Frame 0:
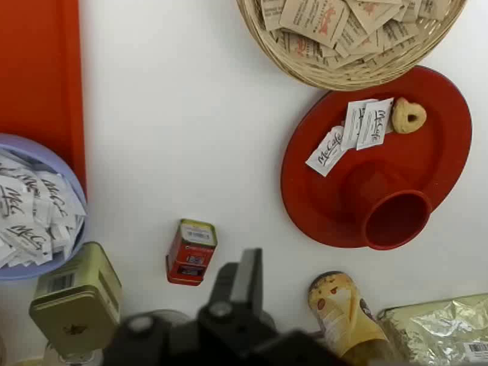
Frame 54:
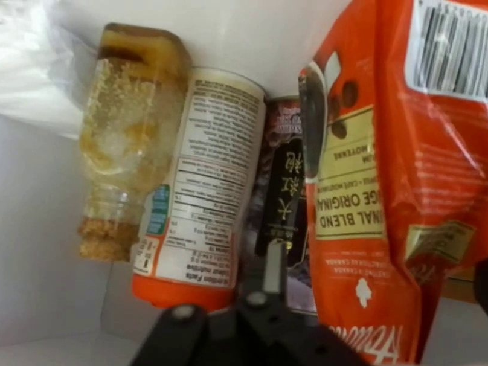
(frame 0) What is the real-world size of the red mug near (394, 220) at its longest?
11.8 centimetres

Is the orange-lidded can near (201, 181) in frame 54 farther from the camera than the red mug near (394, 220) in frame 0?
No

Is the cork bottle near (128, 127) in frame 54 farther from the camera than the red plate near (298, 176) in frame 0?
No

